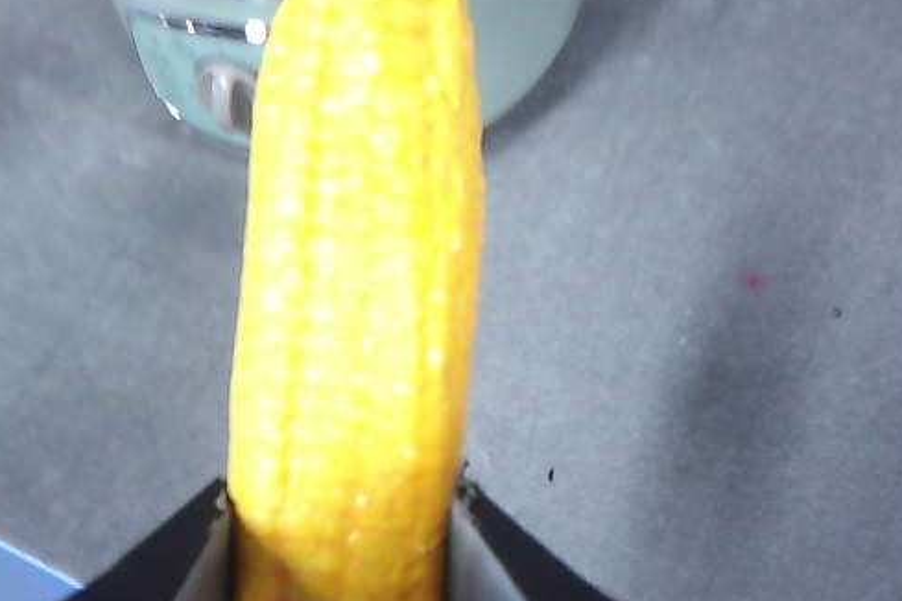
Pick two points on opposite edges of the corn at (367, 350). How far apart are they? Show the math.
Actual size ~ 3.4 cm
Edge pixels: (235, 342), (471, 358)
Apparent size = sqrt((471 - 235)**2 + (358 - 342)**2) = 237 px
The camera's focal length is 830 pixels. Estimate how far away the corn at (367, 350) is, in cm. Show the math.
Depth = focal length * actual size / apparent size = 830 * 3.4 / 237 = 11.9 cm
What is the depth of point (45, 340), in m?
0.435
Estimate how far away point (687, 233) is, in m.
0.400
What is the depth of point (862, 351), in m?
0.361
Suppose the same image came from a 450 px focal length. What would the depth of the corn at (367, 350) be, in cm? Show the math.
Depth = focal length * actual size / apparent size = 450 * 3.4 / 237 = 6.5 cm
